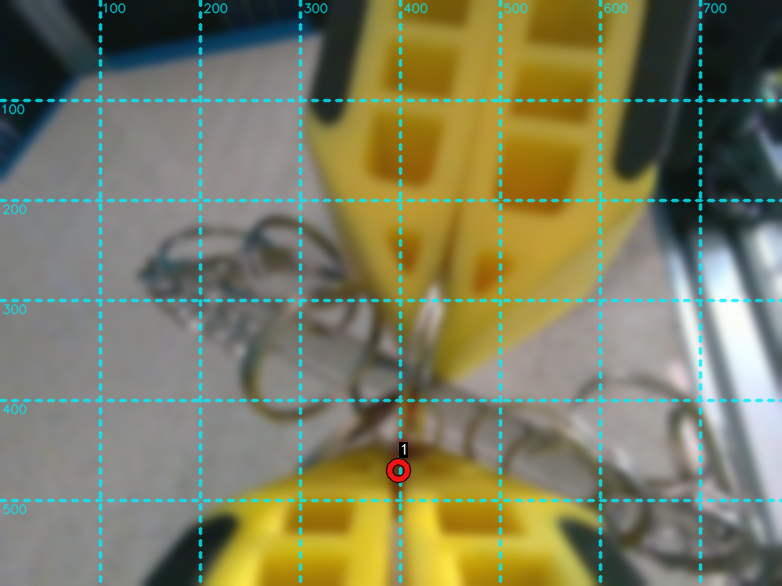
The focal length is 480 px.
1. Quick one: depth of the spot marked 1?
roughly 7.6 centimetres
